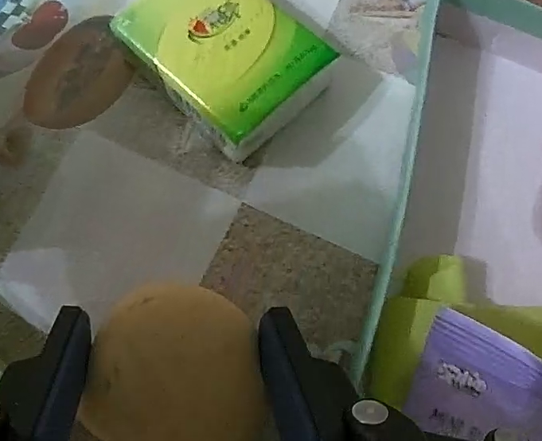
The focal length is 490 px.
Distance of point column 214, row 179 from the lens? Use centimeters.
Answer:
15.6 centimetres
camera to point column 122, row 6 longer than camera to point column 321, row 431?
Answer:
yes
Do you think point column 80, row 338 or point column 285, row 87 is closer to the camera?
Answer:
point column 80, row 338
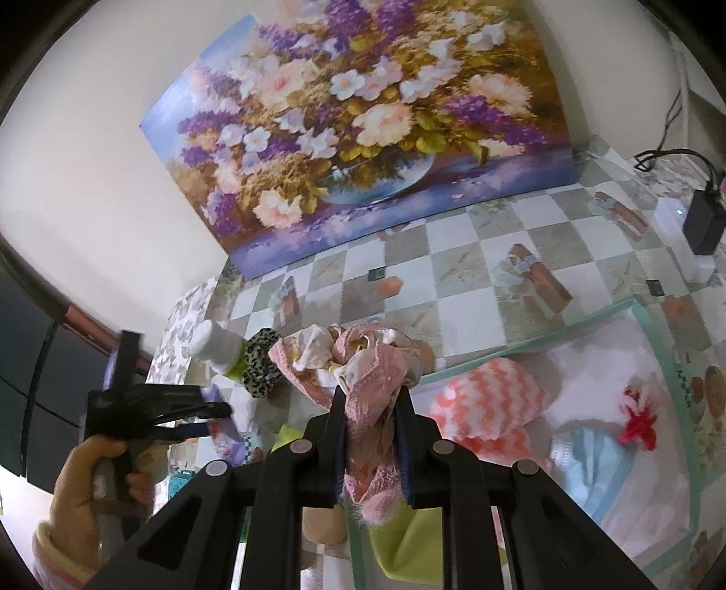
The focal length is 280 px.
Distance of point column 523, row 313 from the lens? Use centimeters.
Answer:
23.8 centimetres
camera to point column 174, row 320 longer than camera to point column 439, row 101?
Answer:
yes
Do you think point column 501, row 97 or point column 310, row 172 is closer to the camera?
Answer:
point column 501, row 97
